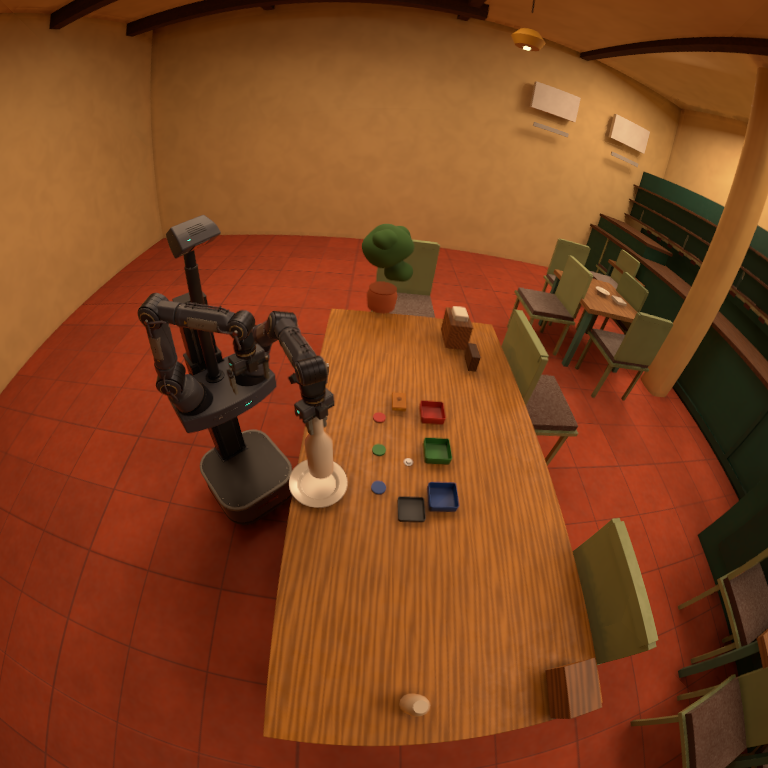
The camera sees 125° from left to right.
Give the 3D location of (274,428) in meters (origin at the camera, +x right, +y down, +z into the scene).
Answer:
(-0.785, 0.319, 2.422)

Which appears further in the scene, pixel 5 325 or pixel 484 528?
pixel 5 325

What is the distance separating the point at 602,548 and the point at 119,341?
420.8 cm

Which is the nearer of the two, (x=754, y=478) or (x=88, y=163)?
(x=754, y=478)

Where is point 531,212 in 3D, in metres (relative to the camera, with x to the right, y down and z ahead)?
(2.493, -2.899, 5.093)

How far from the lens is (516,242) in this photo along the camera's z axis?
5.486m

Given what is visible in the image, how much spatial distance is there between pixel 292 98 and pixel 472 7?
288.6 centimetres

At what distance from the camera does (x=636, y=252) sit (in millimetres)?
4161

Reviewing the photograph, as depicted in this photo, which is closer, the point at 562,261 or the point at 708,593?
the point at 708,593

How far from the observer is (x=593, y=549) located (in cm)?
106.2

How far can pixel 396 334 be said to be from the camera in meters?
2.065

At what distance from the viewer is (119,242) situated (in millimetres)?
4021

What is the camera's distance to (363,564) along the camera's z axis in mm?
1058

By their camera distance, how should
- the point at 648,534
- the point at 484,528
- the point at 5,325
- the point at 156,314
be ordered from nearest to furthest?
the point at 156,314
the point at 484,528
the point at 648,534
the point at 5,325

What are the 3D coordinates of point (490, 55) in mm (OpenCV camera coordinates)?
(1558, -4807, 3367)

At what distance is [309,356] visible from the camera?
2.996ft

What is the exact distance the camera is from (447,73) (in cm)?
363.6

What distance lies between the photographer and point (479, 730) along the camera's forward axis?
646 millimetres

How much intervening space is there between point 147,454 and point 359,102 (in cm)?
517.6

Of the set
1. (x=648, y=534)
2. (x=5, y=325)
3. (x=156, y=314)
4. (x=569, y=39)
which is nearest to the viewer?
(x=156, y=314)

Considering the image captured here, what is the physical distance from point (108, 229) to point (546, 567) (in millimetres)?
6074

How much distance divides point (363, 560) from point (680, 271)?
640.9 cm

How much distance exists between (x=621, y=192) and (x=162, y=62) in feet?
26.601
